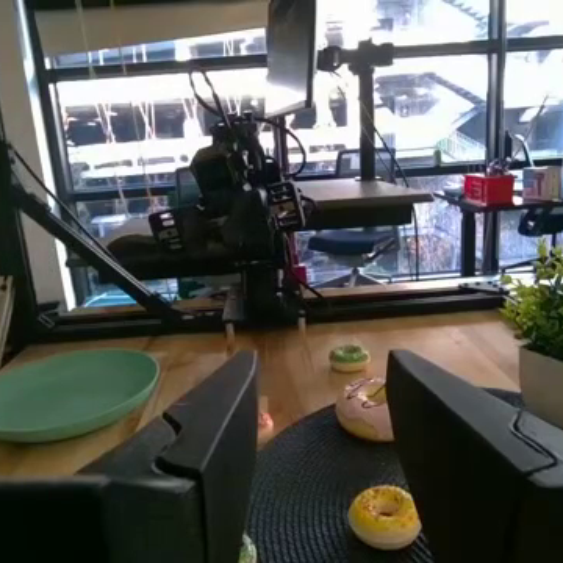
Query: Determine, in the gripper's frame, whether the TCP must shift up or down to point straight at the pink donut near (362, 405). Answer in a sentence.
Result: For pointing at the pink donut near (362, 405), the required vertical shift in the end effector's frame is down.
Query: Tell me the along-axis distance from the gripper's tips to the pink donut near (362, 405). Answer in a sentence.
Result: Counting only the direction the gripper points, the pink donut near (362, 405) is ahead of the jaw tips by 0.294 m.
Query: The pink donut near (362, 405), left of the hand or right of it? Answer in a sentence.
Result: Aligning the TCP with the pink donut near (362, 405) requires a shift to the right.
